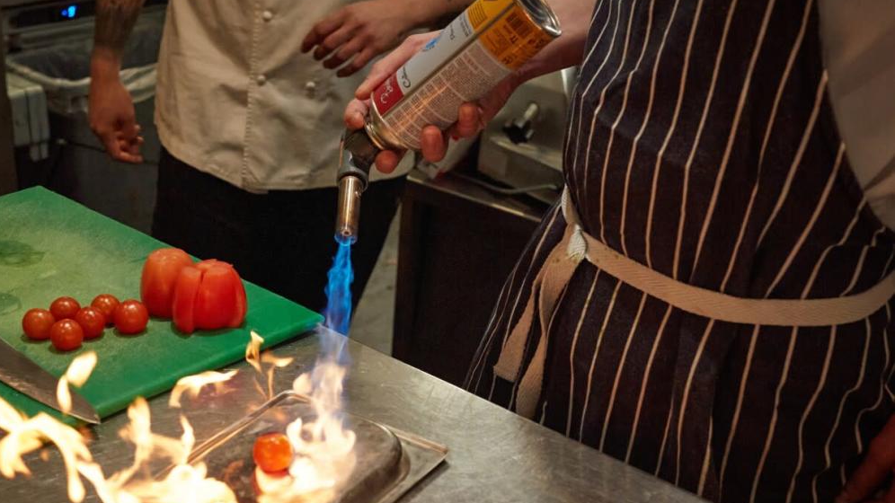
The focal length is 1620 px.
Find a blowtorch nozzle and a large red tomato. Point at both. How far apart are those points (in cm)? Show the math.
Blowtorch nozzle: at (353, 181), depth ≈ 158.9 cm
Large red tomato: at (208, 297), depth ≈ 164.1 cm
Gap in the image plane ≈ 18.5 cm
Depth gap = 164.1 − 158.9 = 5.2 cm
Distance = √(gap in the image plane² + depth gap²) = √(18.5² + 5.2²) = 19.2 cm
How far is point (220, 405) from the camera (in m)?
1.54
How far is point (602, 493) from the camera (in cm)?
142.6
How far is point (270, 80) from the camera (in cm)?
215.7
